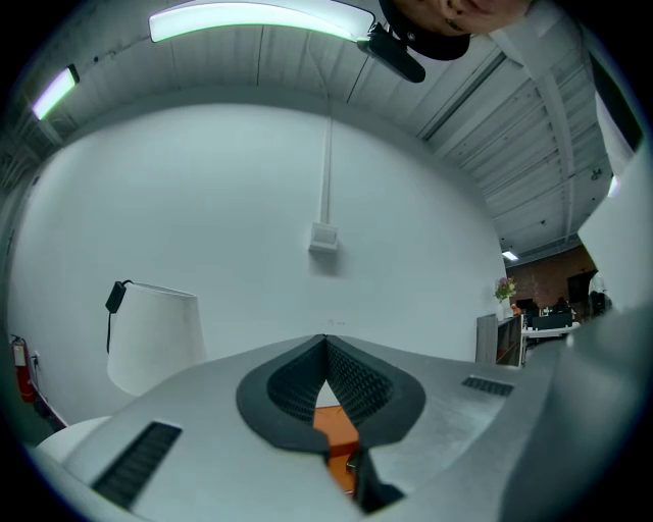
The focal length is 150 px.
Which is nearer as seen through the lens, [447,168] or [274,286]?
[274,286]

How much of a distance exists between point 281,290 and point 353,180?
1.792 feet

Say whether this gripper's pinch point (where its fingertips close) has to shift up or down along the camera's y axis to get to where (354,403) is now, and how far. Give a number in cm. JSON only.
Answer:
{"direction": "down", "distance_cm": 2.5}

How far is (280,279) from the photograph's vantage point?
17.65 inches

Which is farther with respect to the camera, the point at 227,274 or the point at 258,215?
the point at 258,215

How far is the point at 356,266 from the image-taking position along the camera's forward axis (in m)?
0.534

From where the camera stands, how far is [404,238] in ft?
2.101

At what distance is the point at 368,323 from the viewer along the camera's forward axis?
1.624 feet

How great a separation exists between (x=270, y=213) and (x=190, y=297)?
35.1cm

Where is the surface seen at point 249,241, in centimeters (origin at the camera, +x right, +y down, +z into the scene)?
(-24.0, -6.4, 44.8)

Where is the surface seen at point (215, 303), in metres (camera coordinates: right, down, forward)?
(-0.317, 0.120, 0.378)

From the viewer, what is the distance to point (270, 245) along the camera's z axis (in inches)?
18.28

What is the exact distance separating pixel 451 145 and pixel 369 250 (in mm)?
1452

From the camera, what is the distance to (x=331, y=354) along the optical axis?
0.097m

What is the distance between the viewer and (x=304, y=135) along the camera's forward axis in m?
0.630

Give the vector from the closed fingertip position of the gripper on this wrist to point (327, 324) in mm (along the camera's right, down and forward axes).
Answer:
(-7, 142, 345)

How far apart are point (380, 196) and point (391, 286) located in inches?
16.21

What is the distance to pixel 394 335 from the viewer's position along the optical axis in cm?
51.1

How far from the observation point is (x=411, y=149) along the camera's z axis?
3.038ft

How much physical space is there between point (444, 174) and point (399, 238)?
979mm

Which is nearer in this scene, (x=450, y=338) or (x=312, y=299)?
(x=312, y=299)

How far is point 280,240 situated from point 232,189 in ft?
0.876

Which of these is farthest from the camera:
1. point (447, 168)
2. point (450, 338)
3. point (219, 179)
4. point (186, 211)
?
point (447, 168)

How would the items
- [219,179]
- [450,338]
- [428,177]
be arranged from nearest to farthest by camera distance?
[219,179] → [450,338] → [428,177]

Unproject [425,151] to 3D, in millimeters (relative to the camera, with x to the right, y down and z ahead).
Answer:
(849, -945, 1016)

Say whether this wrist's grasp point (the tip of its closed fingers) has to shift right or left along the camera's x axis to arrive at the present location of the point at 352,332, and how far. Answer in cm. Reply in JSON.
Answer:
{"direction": "right", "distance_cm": 7.6}

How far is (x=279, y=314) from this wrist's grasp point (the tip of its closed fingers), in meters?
0.360
